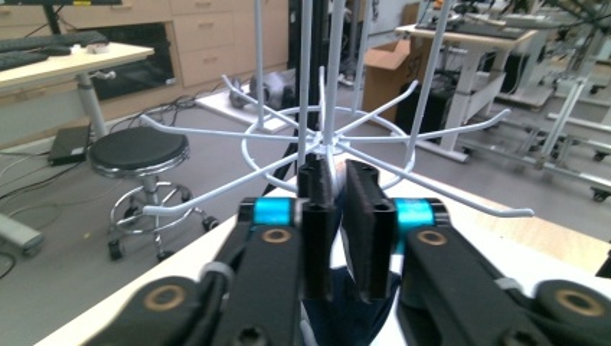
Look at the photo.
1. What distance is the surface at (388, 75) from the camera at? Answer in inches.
80.8 inches
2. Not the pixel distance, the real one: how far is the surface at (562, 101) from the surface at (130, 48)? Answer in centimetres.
362.0 centimetres
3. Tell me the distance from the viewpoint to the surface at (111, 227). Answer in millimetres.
1151 millimetres
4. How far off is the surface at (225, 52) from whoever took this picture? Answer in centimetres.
284.4 centimetres
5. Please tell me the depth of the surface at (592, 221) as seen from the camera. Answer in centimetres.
148.2 centimetres
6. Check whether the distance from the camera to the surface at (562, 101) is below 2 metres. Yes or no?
no
